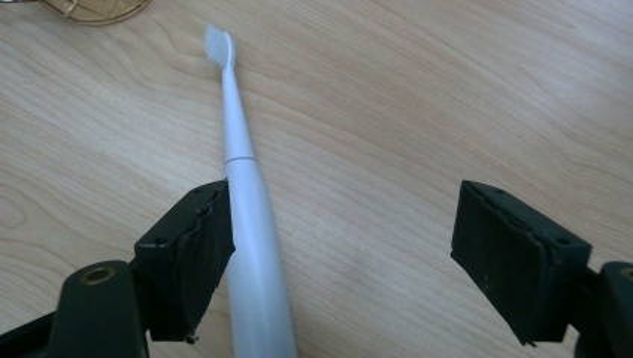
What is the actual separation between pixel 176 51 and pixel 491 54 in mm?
200

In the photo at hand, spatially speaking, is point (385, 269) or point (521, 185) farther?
point (521, 185)

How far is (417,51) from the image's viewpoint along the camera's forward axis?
208 millimetres

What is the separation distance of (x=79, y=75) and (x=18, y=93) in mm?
32

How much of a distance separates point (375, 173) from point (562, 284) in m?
0.117

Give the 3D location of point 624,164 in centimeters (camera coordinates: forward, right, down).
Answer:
(19.6, 18.9, -0.9)

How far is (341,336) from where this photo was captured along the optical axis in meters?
0.151

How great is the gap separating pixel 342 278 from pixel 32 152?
171 millimetres

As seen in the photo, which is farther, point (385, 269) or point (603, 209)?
point (603, 209)

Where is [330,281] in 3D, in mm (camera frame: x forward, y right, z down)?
(158, 8, 50)

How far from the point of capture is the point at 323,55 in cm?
20.0

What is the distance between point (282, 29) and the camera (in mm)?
203

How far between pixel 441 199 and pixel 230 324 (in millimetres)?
125

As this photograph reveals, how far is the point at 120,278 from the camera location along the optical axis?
64 millimetres

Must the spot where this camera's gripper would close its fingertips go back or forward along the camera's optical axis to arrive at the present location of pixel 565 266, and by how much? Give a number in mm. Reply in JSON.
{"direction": "back", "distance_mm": 48}

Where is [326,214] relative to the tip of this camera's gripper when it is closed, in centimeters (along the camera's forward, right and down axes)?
(5.7, -0.3, 1.0)

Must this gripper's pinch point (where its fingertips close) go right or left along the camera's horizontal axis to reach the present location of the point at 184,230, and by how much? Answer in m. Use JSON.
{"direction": "left", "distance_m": 0.037}

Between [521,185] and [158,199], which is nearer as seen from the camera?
[158,199]

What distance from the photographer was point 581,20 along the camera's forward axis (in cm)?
23.1

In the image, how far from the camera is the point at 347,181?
175 mm

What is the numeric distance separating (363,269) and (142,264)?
116 millimetres

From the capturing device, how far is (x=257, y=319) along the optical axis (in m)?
0.136

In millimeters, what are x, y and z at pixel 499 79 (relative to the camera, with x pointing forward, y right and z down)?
(207, 118, -64)

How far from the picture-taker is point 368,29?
210 millimetres

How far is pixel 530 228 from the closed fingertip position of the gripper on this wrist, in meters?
0.057
